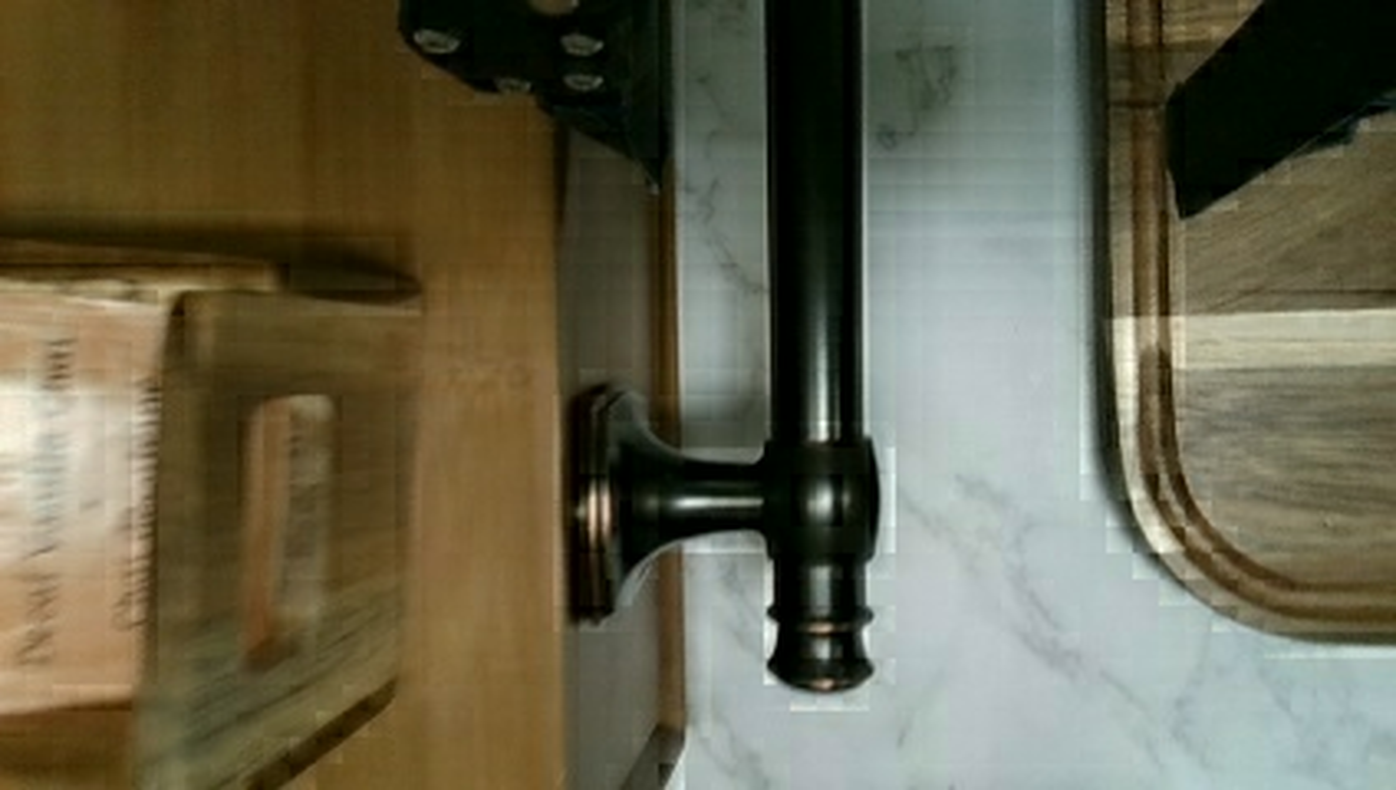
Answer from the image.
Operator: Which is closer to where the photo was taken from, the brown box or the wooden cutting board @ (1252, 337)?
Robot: The brown box
